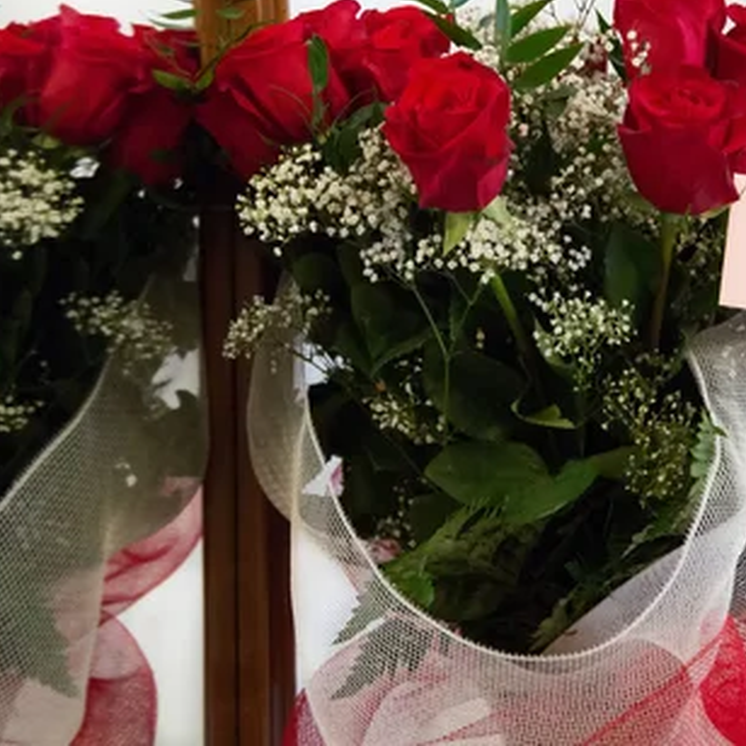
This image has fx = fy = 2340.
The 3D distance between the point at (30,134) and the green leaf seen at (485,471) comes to 11 inches.
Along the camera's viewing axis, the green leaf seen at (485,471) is 45 inches out.
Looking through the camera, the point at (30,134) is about 46 inches away.
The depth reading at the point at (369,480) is 47 inches.
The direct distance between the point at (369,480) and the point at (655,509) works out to 6 inches.
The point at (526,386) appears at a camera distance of 45 inches.
